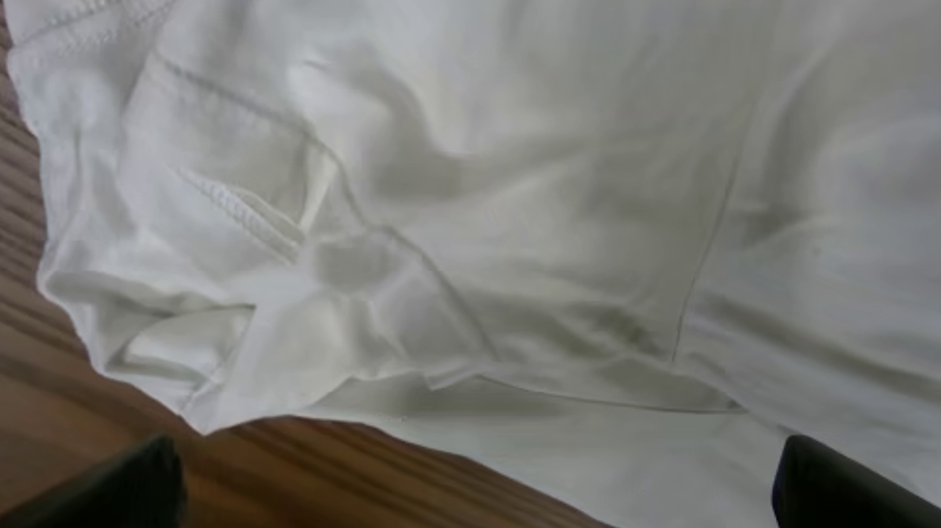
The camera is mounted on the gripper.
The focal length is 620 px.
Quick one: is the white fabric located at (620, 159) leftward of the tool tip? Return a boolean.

False

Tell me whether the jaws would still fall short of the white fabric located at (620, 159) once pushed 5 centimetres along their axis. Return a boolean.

True

